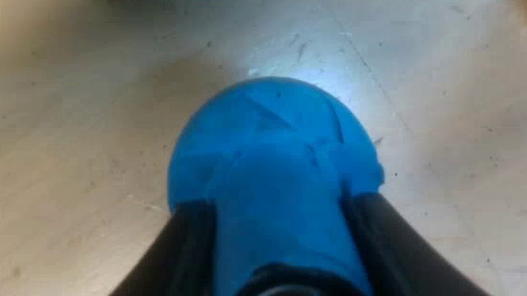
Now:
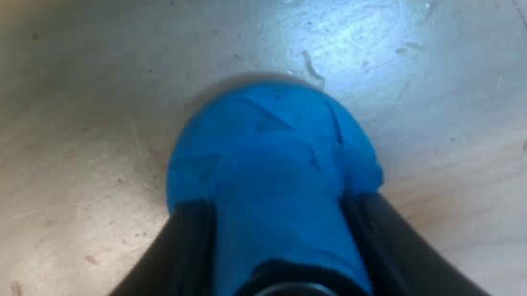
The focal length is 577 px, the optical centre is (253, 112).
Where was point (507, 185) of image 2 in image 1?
hidden
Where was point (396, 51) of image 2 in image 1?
hidden
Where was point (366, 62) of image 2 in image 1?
hidden
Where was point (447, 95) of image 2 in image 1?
hidden
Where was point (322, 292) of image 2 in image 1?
moved
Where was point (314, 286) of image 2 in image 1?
moved
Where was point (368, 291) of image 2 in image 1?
on the gripper
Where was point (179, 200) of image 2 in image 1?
on the gripper
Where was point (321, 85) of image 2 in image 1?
hidden
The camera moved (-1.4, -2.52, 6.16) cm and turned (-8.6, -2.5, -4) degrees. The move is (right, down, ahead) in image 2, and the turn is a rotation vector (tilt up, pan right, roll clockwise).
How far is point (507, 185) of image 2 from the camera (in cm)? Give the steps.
Match in image 1: hidden, so can't triangulate
Estimated depth ≈ 15.1 cm
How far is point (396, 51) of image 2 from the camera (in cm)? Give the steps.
Match in image 1: hidden, so can't triangulate
Estimated depth ≈ 14.1 cm
